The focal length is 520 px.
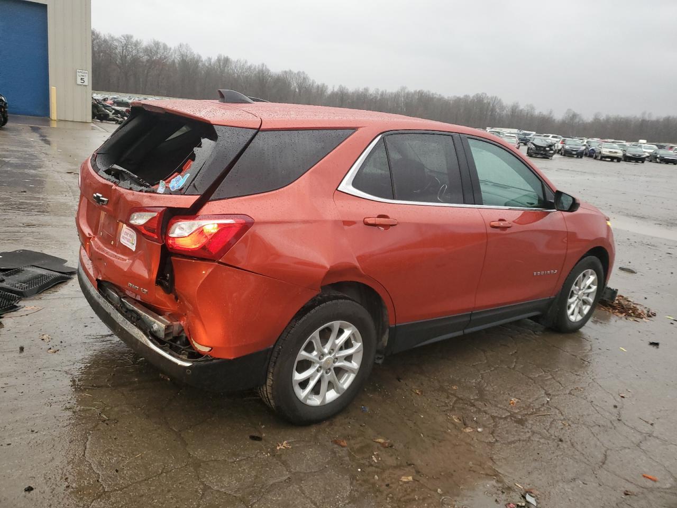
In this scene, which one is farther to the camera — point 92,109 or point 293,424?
point 92,109

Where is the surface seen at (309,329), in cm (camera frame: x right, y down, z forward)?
(-16, 41, 281)

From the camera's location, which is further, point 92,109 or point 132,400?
point 92,109

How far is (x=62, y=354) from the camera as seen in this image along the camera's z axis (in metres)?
3.50

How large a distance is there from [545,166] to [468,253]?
96.5ft

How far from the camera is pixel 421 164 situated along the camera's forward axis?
344 cm

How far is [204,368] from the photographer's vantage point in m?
2.61

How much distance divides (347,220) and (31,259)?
3816 millimetres

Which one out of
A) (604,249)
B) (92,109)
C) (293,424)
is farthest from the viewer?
(92,109)

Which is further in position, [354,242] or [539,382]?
[539,382]

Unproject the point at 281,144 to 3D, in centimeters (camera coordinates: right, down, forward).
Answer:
(-31, -59, 280)

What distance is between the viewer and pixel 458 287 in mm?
3643

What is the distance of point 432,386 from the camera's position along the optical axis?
3707 mm

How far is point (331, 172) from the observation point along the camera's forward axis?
2.93 meters

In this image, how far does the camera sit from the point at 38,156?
1294 cm

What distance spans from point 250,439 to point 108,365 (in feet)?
3.99

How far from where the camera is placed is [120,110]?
32.2 m

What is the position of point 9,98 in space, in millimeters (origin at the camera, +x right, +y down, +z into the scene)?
(-15316, -7221, 24141)

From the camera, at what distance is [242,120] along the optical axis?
2771 mm

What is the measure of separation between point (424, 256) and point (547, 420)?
4.52ft

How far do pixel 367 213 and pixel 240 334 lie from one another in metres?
1.00

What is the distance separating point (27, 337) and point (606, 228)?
498cm

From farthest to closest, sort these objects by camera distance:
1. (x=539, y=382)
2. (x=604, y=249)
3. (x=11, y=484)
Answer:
(x=604, y=249) → (x=539, y=382) → (x=11, y=484)
